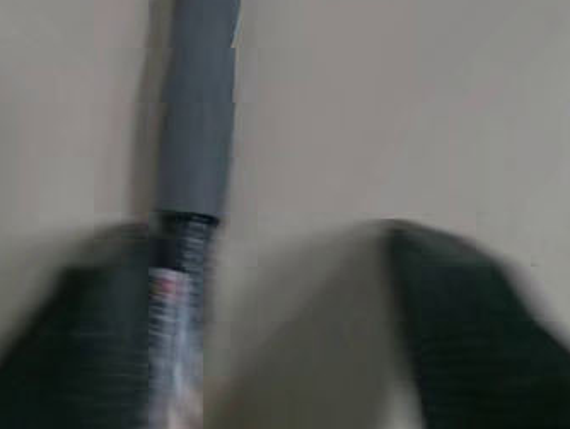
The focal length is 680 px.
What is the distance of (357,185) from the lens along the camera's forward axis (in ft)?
0.352

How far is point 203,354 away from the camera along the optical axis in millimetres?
99

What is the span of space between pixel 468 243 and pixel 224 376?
4.1 cm

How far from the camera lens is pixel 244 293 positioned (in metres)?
0.102

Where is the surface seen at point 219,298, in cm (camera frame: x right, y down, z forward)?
(-1.0, 1.3, 10.2)

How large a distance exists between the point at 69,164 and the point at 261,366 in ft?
0.143

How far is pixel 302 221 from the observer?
10.5 centimetres

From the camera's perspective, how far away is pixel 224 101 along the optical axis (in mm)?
107

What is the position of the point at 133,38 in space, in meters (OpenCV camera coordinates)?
(-0.025, -0.030, 0.111)

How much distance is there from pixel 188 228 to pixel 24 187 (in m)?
0.027

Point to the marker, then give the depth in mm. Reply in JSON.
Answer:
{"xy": [195, 98], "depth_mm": 105}

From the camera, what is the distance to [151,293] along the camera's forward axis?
0.319 ft

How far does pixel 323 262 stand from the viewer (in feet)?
0.342

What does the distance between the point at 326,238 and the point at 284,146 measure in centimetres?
1.6

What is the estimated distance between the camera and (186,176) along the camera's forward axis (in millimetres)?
102
